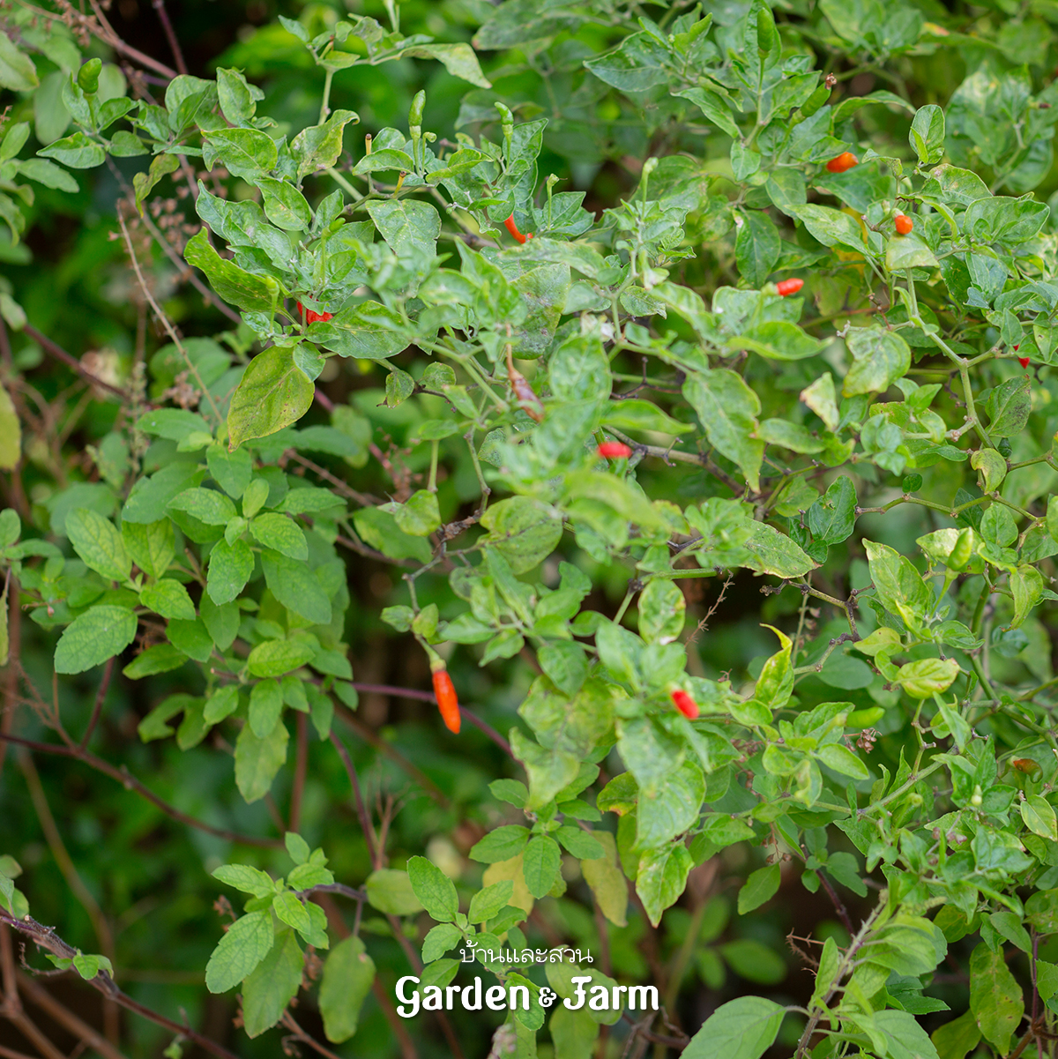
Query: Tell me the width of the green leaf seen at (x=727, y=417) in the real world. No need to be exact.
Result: 2 cm
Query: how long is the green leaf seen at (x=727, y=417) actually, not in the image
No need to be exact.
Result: 4 cm
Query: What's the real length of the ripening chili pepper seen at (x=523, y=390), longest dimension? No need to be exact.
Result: 3 cm
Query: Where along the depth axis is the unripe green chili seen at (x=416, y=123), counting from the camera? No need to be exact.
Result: 49 cm
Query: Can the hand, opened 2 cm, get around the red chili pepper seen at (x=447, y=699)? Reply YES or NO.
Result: YES
